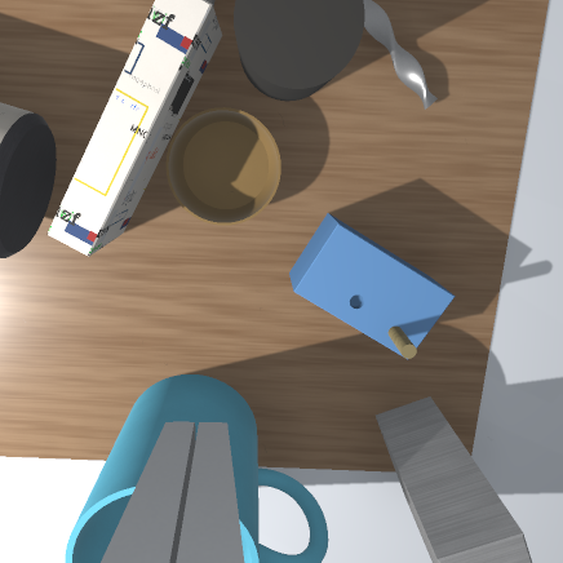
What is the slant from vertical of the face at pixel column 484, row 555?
Approx. 89 degrees
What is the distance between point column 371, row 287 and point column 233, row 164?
Approx. 10.2 cm
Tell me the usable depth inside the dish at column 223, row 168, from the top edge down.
Approx. 2.3 cm
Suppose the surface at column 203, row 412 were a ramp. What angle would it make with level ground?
Approx. 89 degrees
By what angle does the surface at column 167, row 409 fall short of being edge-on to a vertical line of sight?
Approx. 1 degree
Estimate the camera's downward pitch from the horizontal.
Approx. 75 degrees
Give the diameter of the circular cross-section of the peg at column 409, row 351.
Approx. 0.7 cm
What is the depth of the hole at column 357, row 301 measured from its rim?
Approx. 0.5 cm
